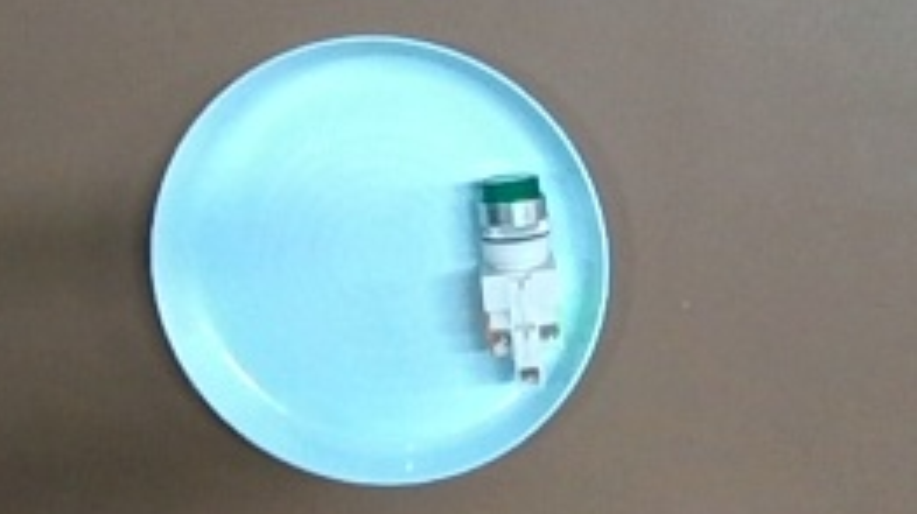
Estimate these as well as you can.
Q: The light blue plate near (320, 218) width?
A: roughly 18.5 cm
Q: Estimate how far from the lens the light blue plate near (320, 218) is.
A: Maybe 55.4 cm.
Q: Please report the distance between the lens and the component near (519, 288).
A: About 52.3 cm.
